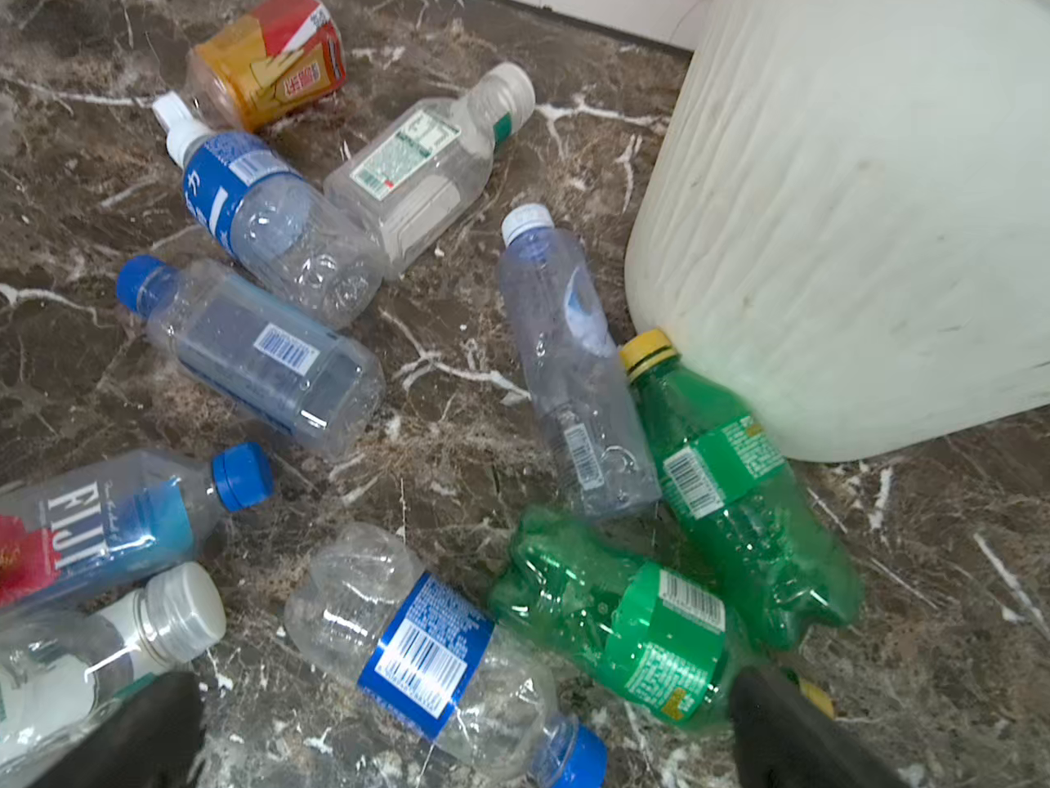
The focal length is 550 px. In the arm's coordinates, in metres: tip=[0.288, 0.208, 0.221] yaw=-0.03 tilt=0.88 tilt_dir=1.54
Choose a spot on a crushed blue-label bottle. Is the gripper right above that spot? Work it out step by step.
Crushed blue-label bottle: pixel (420, 656)
Where the gripper would land: (459, 666)
Offset right in the picture ≈ -0.017 m
Offset up in the picture ≈ 0.003 m
Picture right, in the arm's axes = (cos(yaw), sin(yaw)) = (cos(-0.03), sin(-0.03)) = (1.000, -0.030)
Picture up, in the arm's axes = (-sin(yaw), cos(yaw)) = (0.030, 1.000)
Move = offset right × picture right + offset up × picture up = -0.017 × (1.000, -0.030) + 0.003 × (0.030, 1.000) = (-0.017, 0.004) m
Target = tip + move = (0.288, 0.208) + (-0.017, 0.004) = (0.271, 0.212) m
Length of the move = √((-0.017)² + 0.004²) = 0.017 m
Lined up (within 0.02 m)? 0.017 < 0.02, so yes
